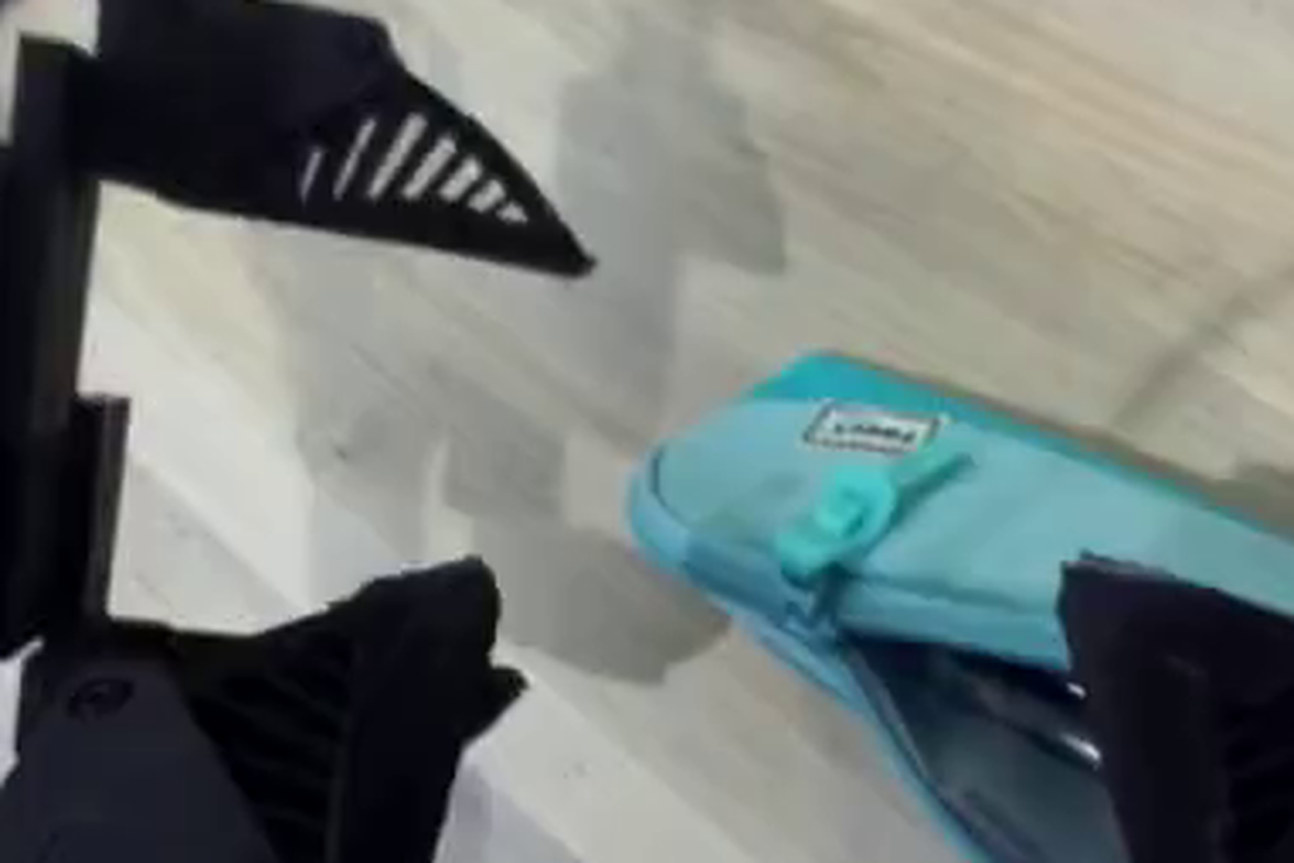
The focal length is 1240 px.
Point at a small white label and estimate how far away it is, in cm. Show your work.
Pixel: (857, 429)
Edges: (811, 422), (933, 437)
Size in pixels = √((933 − 811)² + (437 − 422)²) = 123 px
Physical size ≈ 3.2 cm
Depth = focal length × physical size ÷ size in pixels = 1240 × 3.2 ÷ 123 = 32.3 cm
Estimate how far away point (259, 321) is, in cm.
46.5
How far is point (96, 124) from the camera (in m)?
0.234
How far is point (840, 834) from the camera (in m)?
0.374
